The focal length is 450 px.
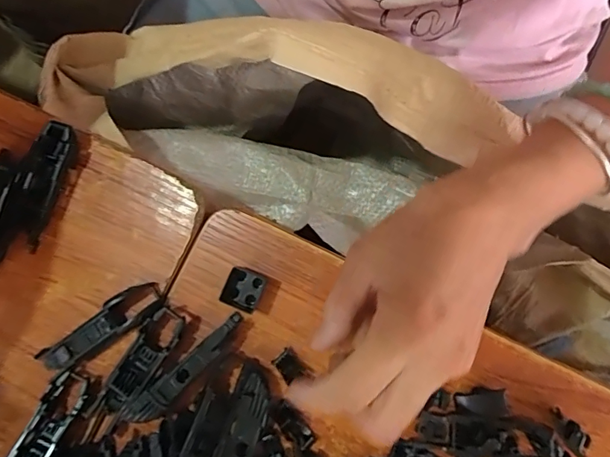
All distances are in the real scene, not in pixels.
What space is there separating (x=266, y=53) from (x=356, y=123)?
298 mm

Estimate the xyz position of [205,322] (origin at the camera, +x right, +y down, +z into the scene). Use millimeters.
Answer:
(-55, 51, 264)

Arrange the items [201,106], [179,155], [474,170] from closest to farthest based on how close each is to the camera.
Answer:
[474,170] → [179,155] → [201,106]

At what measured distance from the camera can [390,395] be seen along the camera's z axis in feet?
0.607

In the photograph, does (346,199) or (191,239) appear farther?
(346,199)

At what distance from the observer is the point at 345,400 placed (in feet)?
0.630

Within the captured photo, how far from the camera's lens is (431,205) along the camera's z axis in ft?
0.647

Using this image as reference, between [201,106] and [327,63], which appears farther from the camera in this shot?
[201,106]

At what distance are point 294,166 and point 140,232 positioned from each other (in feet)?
0.473

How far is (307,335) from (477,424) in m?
0.097

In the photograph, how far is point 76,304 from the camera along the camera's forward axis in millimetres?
266

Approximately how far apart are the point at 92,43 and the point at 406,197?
27.4cm

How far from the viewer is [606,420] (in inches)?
9.99

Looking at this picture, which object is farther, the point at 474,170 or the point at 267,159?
the point at 267,159

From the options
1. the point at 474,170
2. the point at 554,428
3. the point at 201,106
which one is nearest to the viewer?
the point at 474,170

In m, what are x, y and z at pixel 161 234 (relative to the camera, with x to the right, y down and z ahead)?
(-0.082, 0.002, 0.266)

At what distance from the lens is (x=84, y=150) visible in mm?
269

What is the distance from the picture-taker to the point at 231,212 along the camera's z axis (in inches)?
10.47

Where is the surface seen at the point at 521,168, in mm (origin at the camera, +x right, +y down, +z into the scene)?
(102, -29, 207)

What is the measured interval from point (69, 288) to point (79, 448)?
83mm

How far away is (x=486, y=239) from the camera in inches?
7.79

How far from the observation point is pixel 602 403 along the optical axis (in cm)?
25.5

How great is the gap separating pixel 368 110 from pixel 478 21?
24.9cm
